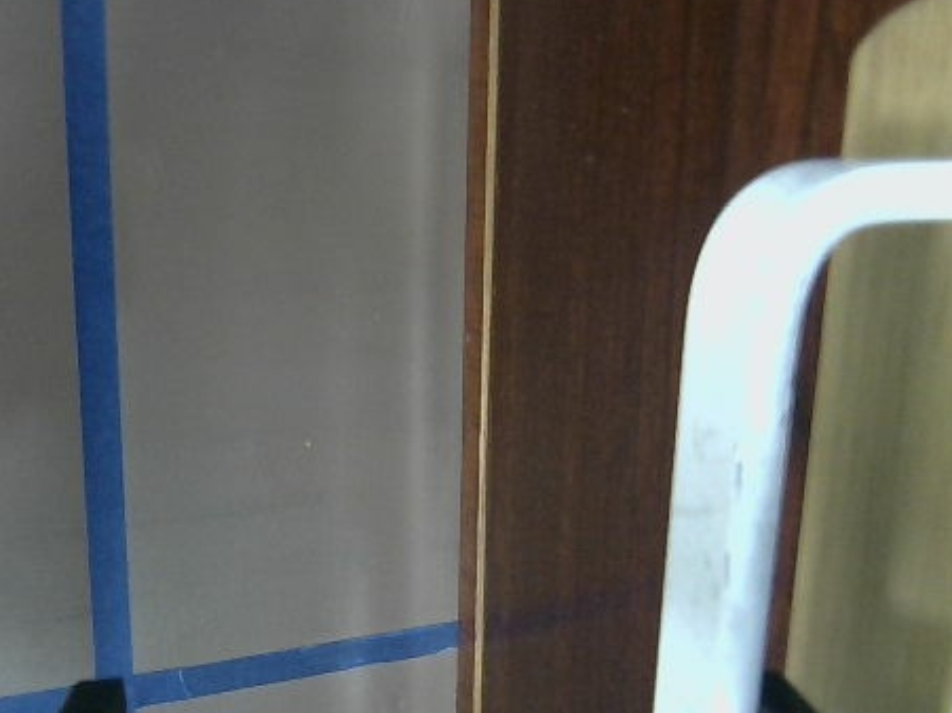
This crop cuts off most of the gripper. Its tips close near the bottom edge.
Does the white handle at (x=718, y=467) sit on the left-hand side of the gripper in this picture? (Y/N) N
